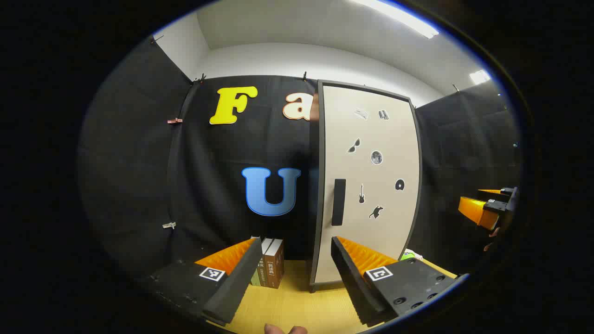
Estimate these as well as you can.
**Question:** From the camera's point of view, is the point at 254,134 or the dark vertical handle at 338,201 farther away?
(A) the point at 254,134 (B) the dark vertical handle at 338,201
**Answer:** (A)

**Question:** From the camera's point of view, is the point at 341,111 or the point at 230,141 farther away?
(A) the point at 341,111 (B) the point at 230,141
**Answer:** (B)

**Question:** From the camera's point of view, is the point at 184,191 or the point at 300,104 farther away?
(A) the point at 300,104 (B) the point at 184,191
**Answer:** (A)

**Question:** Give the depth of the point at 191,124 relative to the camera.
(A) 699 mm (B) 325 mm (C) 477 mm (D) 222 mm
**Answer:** (A)

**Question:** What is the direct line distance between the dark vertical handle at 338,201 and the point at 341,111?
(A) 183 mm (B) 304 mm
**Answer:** (B)

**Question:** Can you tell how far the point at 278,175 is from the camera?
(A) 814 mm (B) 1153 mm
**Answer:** (A)

